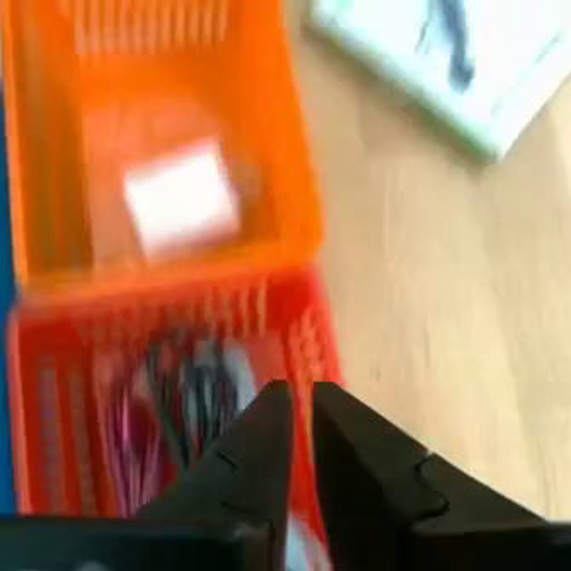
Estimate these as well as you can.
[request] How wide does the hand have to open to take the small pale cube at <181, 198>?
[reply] Something like 4.3 centimeters.
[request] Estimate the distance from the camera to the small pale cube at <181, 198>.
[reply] I'd say 23.0 centimeters.
